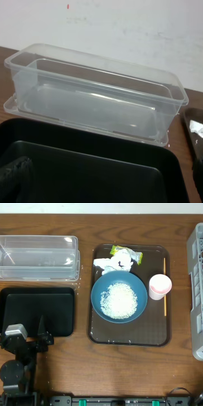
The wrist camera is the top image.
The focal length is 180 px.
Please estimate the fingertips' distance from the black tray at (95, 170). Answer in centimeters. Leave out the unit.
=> 19.7
